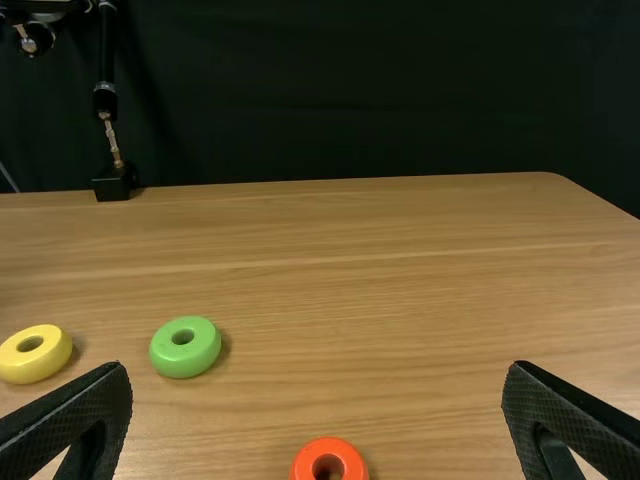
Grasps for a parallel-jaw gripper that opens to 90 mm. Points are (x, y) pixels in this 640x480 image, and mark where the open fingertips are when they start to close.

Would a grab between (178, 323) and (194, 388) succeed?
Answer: Yes

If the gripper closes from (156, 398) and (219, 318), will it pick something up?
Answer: Yes

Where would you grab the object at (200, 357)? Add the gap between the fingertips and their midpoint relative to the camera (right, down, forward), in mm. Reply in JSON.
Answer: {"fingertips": [[138, 368], [233, 338]], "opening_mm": 73, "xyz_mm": [-98, 87, 302]}

